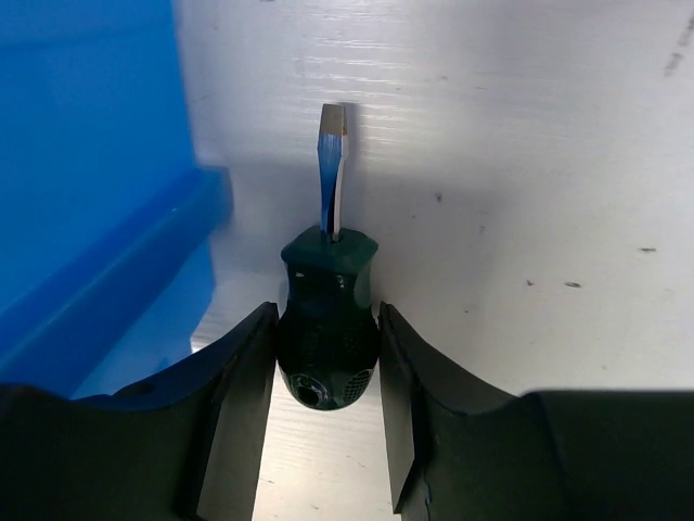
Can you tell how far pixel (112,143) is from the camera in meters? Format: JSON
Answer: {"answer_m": 0.089}
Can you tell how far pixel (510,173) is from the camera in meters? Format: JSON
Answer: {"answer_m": 0.116}
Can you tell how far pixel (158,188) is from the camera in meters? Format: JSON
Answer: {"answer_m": 0.109}
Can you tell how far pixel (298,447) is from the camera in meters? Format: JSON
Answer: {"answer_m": 0.212}
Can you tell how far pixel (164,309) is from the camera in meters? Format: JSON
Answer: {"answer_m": 0.118}
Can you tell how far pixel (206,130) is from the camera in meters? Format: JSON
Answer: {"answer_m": 0.125}
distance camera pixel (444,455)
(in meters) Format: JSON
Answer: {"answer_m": 0.052}
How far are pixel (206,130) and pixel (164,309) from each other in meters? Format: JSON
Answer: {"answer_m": 0.054}
